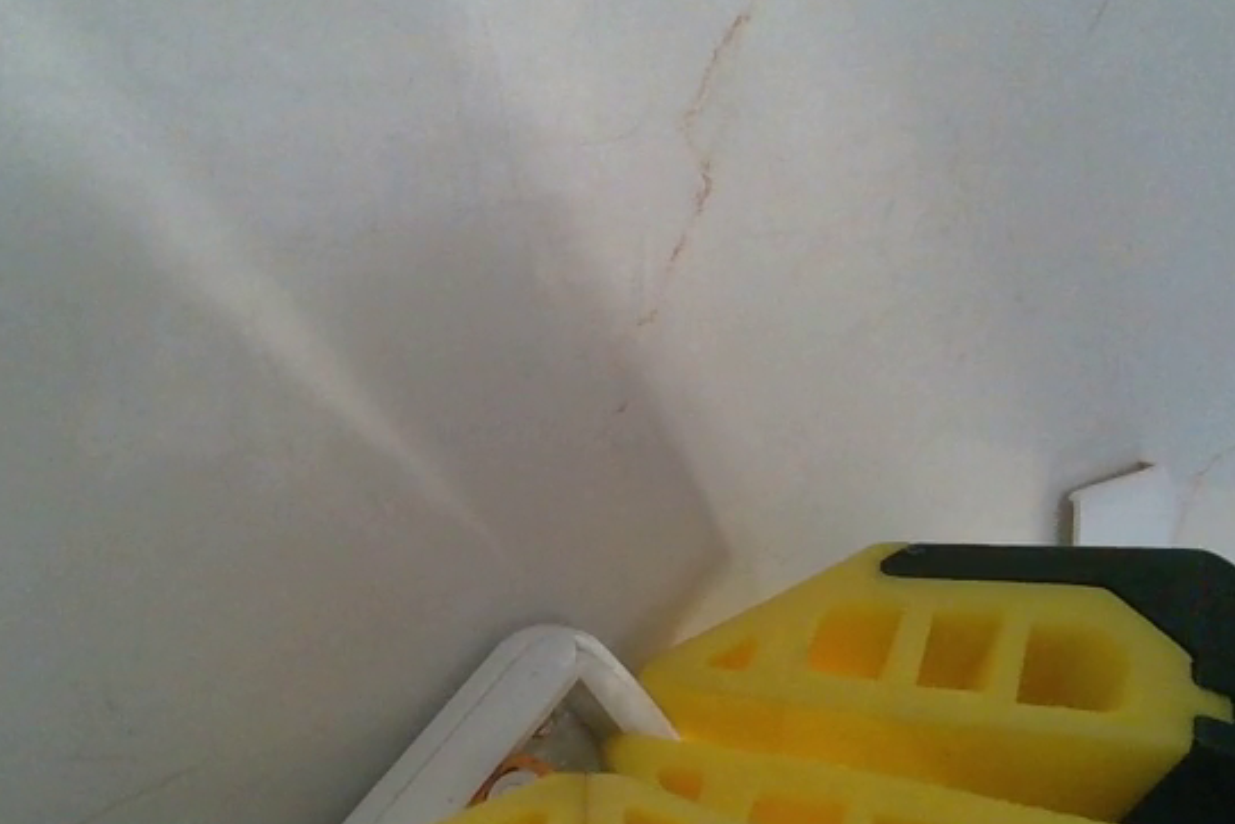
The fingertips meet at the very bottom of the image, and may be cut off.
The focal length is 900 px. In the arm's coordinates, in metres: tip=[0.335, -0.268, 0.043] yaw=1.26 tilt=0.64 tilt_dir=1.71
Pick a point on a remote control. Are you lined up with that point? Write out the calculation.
Remote control: at (526, 677)
Going straight down, the gripper lands at: (526, 772)
Error right in the image ≈ 0.002 m
Error up in the image ≈ 0.010 m
Image right, in the arm's axes = (cos(yaw), sin(yaw)) = (cos(1.26), sin(1.26)) = (0.306, 0.952)
Image up, in the arm's axes = (-sin(yaw), cos(yaw)) = (-0.952, 0.306)
Move = error right × image right + error up × image up = 0.002 × (0.306, 0.952) + 0.010 × (-0.952, 0.306) = (-0.009, 0.005) m
Goal = tip + move = (0.335, -0.268) + (-0.009, 0.005) = (0.326, -0.263) m
Length of the move = √((-0.009)² + 0.005²) = 0.010 m
Lined up (within 0.02 m)? 0.010 < 0.02, so yes
